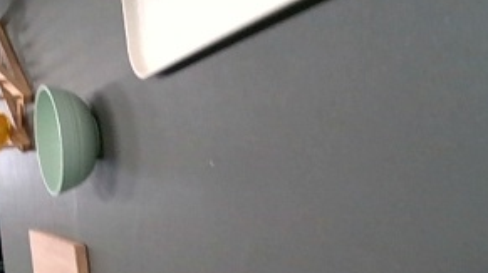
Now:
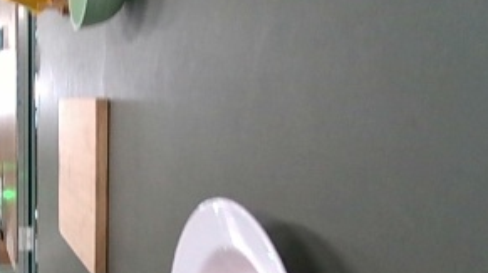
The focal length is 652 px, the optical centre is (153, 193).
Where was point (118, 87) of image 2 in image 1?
[96, 239]
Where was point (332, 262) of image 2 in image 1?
out of view
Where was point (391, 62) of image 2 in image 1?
out of view
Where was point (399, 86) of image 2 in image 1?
out of view
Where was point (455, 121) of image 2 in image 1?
out of view
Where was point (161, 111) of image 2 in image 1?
out of view
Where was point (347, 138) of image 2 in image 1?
out of view
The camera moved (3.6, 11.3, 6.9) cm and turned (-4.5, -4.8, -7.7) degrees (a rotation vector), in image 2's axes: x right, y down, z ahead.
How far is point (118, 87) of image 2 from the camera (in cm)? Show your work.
In image 1: (96, 239)
Lens distortion: small
With the camera's turn undone = (96, 239) rotated by (4.5, 4.8, 7.7) degrees = (149, 183)
Parallax in y = 183 - 87 = 96 px
Pixels from centre = 183 - 193 = -10 px
Depth = (focal length * move down - pixels from centre * move ahead) / parallax = (652 * 11.3 - (-10) * 6.9) / 96 = (7367.6 - (-69)) / 96 = 7436.6 / 96 = 77.5 cm
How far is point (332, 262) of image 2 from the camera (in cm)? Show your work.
In image 1: out of view, so can't triangulate
Estimated depth: about 34.2 cm
